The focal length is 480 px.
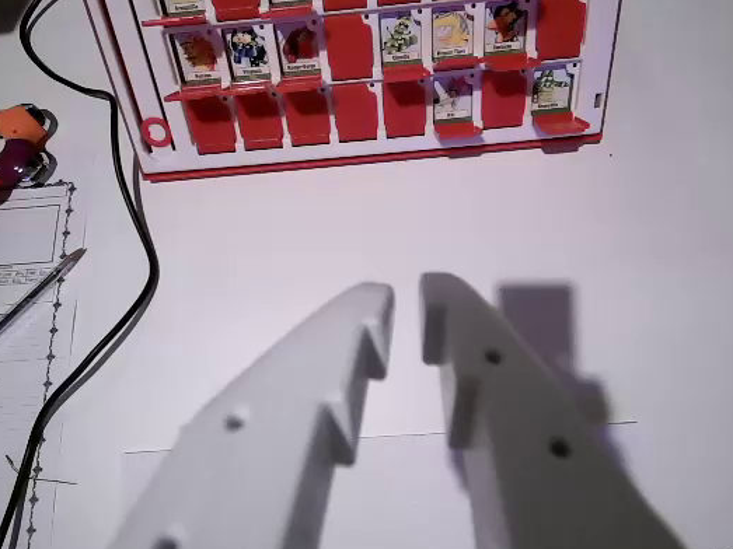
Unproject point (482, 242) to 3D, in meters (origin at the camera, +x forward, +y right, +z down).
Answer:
(0.312, 0.075, -0.020)

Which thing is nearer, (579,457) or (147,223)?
(579,457)

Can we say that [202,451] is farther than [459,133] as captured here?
No

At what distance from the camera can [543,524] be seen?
0.067m

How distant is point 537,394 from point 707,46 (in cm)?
37.0

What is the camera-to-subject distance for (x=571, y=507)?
0.069m

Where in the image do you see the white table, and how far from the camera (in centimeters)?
(698, 241), 30.6 centimeters

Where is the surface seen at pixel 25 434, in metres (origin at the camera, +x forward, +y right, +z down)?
(0.297, -0.203, 0.096)

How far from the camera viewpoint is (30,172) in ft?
1.071

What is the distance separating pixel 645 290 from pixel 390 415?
6.80 inches

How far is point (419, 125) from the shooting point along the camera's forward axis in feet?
1.011

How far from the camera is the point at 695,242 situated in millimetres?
306

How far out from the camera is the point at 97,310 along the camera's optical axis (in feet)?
1.026

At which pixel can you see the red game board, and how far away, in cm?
(362,44), 28.2 cm

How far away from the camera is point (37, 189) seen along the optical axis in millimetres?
333

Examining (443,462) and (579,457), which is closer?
(579,457)

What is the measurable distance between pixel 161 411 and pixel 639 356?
0.935 ft

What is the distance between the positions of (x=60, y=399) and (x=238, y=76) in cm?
22.5

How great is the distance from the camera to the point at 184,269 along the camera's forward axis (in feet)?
1.039
